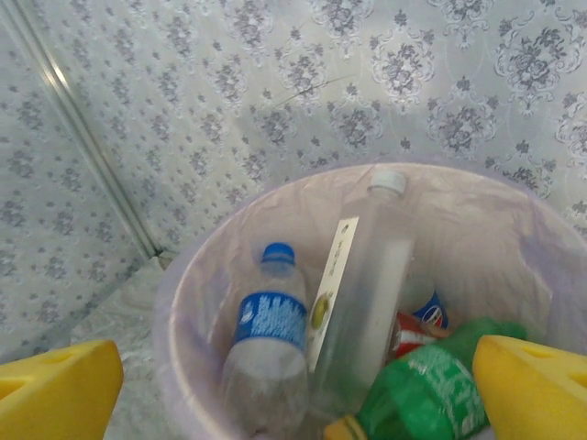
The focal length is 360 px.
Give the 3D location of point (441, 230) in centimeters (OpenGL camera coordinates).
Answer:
(13.9, -1.0, -33.8)

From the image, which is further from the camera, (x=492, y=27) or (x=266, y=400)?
(x=492, y=27)

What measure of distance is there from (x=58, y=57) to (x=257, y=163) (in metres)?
0.411

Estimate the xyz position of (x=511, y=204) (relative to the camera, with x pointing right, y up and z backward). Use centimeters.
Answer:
(16.3, 1.2, -26.8)

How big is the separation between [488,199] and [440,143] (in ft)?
0.407

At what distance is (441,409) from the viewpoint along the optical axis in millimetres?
210

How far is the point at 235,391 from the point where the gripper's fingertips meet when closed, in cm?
15.4

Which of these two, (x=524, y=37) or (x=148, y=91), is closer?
(x=524, y=37)

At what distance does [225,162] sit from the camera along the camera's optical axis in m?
0.573

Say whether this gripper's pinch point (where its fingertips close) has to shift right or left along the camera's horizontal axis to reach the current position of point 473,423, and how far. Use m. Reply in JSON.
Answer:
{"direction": "right", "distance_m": 0.105}

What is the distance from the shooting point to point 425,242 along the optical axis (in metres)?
0.356

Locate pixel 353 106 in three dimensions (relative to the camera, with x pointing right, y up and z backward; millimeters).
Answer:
(68, 131, -412)

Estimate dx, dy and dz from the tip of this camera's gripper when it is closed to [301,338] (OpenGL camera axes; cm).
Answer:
(0.4, -5.2, -17.1)

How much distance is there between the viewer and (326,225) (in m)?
0.365

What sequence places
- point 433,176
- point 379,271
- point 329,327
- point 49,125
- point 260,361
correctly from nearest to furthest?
point 260,361, point 329,327, point 379,271, point 433,176, point 49,125

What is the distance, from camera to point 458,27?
0.319m

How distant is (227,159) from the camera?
1.858 ft

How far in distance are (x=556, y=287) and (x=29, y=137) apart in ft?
2.513

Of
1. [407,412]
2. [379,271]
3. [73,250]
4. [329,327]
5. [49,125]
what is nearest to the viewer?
[407,412]

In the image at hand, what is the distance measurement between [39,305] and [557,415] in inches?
32.08

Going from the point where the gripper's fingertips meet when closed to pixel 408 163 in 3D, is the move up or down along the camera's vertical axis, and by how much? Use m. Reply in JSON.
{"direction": "up", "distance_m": 0.086}

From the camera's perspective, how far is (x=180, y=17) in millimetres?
452

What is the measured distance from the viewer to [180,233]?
2.546 feet

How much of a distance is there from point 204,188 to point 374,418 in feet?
1.646

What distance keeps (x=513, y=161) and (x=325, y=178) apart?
0.648 feet

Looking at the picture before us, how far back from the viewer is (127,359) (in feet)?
1.932
